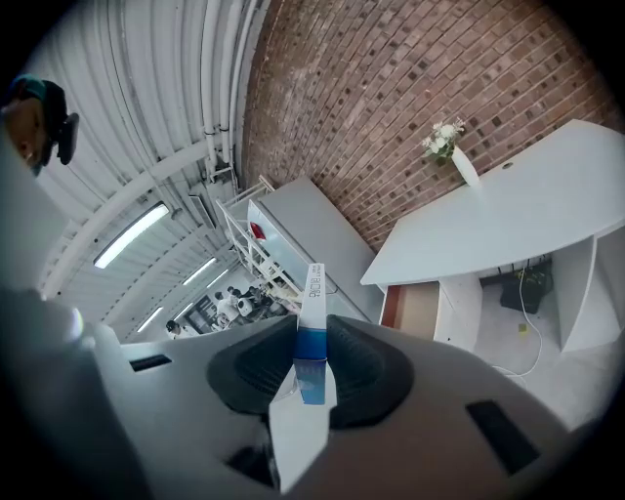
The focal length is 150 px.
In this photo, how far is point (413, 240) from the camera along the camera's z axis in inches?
24.35

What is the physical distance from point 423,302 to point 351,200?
0.885 metres

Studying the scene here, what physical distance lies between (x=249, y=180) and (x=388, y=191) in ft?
6.516

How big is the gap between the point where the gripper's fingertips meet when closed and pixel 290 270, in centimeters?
119.1

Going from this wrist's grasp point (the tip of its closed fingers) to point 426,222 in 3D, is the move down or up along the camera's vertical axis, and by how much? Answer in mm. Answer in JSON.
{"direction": "up", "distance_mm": 175}

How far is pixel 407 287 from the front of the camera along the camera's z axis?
2.257 feet

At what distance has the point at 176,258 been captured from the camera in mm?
2677

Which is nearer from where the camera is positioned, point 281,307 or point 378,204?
point 378,204

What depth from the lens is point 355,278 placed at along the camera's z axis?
1.086 metres

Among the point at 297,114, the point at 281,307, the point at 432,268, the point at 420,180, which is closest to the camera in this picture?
the point at 432,268

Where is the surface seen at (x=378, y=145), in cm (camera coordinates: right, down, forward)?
(39.0, -60.4, 75.1)

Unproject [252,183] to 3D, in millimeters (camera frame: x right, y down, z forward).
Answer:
(-927, -954, 2051)

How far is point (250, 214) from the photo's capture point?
3.439ft

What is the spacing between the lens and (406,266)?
1.712 ft

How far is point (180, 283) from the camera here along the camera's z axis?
371.3 cm

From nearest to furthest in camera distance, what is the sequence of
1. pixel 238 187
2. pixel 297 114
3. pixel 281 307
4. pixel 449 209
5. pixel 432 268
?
pixel 432 268 < pixel 449 209 < pixel 297 114 < pixel 238 187 < pixel 281 307

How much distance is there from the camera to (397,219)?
98.0 centimetres

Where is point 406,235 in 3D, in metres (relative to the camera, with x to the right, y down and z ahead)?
(0.491, -0.054, 0.705)

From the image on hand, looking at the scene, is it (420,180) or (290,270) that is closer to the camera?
(420,180)

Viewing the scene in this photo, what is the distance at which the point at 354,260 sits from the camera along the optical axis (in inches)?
44.78

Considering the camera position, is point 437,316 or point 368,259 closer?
point 437,316

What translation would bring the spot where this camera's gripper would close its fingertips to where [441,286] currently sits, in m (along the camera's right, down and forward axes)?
(0.485, 0.099, 0.334)

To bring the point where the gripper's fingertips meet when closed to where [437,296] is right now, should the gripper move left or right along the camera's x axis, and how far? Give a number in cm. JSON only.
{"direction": "right", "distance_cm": 55.5}

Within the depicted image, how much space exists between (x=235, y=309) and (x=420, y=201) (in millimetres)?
4311

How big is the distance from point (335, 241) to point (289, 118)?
107.8 cm

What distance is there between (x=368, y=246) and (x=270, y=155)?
53.66 inches

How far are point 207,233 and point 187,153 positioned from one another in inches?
91.80
